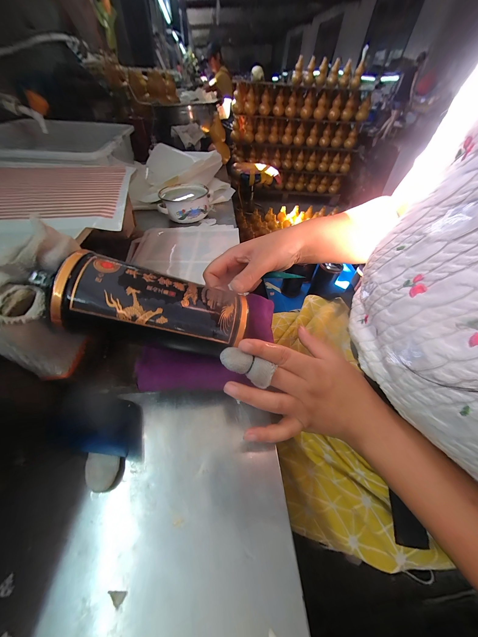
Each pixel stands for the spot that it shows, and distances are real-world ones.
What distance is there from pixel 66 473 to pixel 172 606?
0.141 metres

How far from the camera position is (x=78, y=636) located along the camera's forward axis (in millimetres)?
142

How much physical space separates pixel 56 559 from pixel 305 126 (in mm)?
2527

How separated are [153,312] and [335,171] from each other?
8.163 feet

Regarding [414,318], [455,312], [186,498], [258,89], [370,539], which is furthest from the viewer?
[258,89]

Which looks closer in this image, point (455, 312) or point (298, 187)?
point (455, 312)

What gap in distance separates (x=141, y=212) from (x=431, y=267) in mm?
715

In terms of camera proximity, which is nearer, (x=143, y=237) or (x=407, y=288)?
(x=407, y=288)

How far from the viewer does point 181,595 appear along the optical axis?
15.5cm

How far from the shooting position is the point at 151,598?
15.3cm

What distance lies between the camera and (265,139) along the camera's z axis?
1906mm

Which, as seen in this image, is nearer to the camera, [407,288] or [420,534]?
[407,288]

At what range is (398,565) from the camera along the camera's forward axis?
0.226m

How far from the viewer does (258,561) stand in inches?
6.61

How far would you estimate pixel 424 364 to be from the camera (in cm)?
15.1

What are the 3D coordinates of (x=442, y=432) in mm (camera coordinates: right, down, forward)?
(145, 81, 144)

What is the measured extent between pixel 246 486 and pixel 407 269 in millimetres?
254

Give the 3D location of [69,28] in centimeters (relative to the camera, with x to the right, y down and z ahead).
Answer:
(-88.1, -151.4, 105.3)

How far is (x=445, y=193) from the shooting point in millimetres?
164

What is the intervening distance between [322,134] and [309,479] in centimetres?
251.6

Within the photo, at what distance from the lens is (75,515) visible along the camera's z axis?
7.07 inches

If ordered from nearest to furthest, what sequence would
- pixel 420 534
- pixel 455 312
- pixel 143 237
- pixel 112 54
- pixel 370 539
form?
1. pixel 455 312
2. pixel 420 534
3. pixel 370 539
4. pixel 143 237
5. pixel 112 54

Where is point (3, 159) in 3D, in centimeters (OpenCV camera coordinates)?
(-50.5, -34.1, 43.3)
